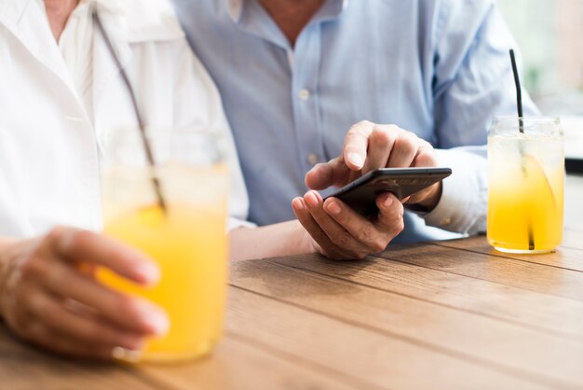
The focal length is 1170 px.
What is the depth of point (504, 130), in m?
1.031
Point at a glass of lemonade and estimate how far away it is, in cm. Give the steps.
Pixel: (171, 229)
Opposite edges: (155, 131), (196, 356)
Size in the image = sqrt((196 - 155)^2 + (356 - 131)^2) = 229 px
Physical size ≈ 14.1 cm
Depth = focal length * physical size / size in the image = 1170 * 14.1 / 229 = 72.0 cm
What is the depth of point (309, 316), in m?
0.820
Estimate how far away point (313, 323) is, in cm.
80.7
